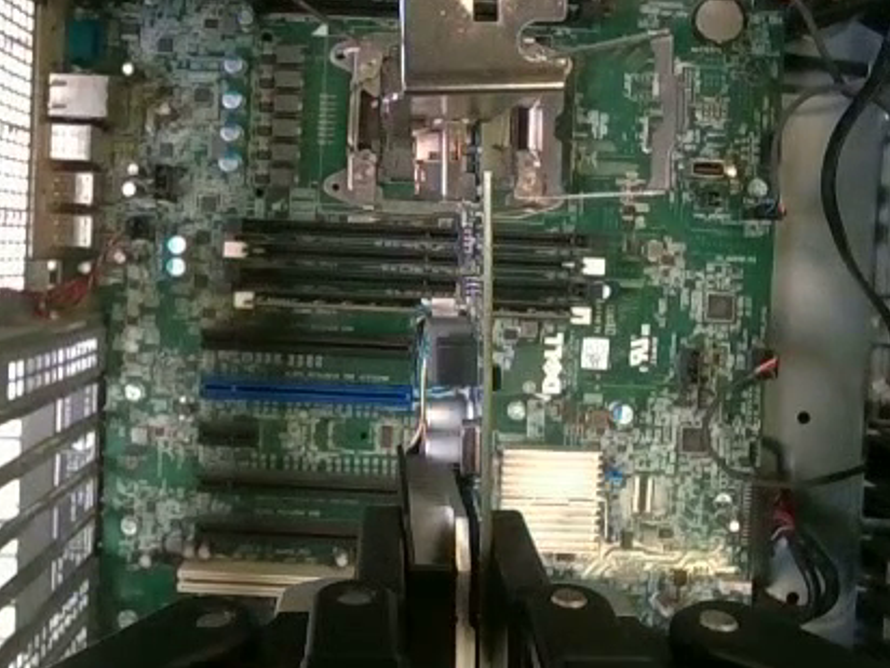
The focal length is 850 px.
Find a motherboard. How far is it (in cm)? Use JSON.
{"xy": [387, 199], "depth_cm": 36.1}
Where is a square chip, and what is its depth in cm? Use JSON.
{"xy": [718, 301], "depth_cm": 36.2}
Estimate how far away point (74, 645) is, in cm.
34.3
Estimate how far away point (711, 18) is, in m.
0.35
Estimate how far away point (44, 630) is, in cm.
31.2
